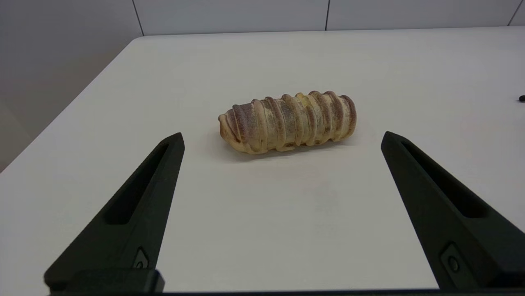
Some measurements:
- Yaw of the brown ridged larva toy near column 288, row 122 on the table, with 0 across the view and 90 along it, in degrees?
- approx. 13 degrees
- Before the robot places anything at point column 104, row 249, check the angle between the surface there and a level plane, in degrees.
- approx. 8 degrees
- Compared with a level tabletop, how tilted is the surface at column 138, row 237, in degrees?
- approx. 89 degrees
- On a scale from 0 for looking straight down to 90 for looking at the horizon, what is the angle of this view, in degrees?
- approx. 49 degrees
